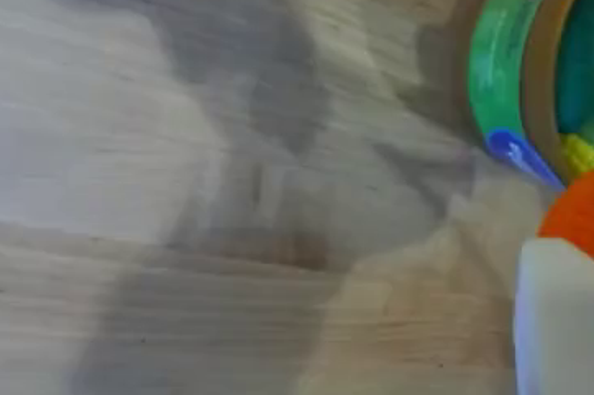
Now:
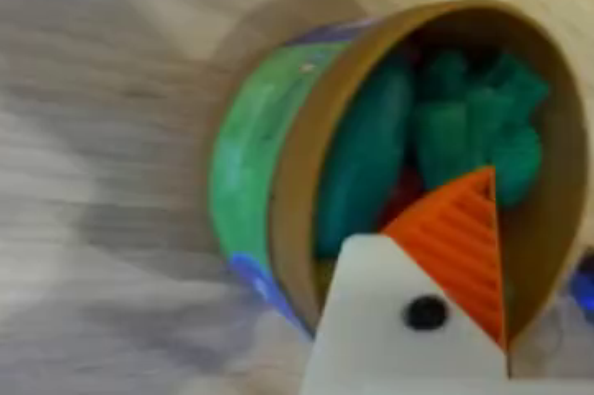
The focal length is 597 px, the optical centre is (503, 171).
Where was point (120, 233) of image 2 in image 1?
[399, 98]
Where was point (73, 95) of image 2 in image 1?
out of view
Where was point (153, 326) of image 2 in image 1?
[409, 169]
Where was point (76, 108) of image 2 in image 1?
[386, 6]
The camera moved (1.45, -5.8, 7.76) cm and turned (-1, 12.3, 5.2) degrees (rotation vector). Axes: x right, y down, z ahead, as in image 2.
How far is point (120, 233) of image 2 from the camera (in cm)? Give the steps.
Same point in image 1: (399, 98)
Lens distortion: small
Corrected for the turn = (399, 98) rotated by (1, -12.3, -5.2) degrees = (252, 99)
Disparity in y = 99 − 233 = -134 px
Pixels from centre = 99 − 171 = -72 px
Depth = (focal length × move down − pixels from centre × move ahead) ÷ disparity = (597 × (-5.8) − (-72) × 7.76) ÷ (-134) = (-3462.6 − (-558.72)) ÷ (-134) = -2903.88 ÷ (-134) = 21.7 cm
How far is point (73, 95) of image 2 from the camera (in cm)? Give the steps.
Same point in image 1: out of view, so can't triangulate
Depth by eye ≈ 19.8 cm
